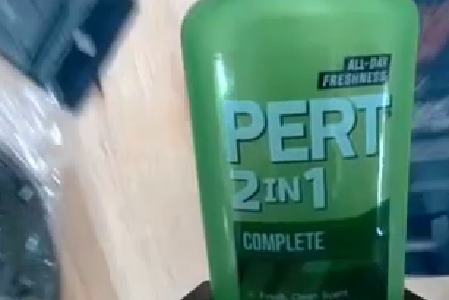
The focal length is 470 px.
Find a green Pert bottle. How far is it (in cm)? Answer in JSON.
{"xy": [299, 38], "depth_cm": 6.8}
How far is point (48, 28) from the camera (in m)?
0.164
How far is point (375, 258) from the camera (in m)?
0.080
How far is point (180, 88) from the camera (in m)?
0.170
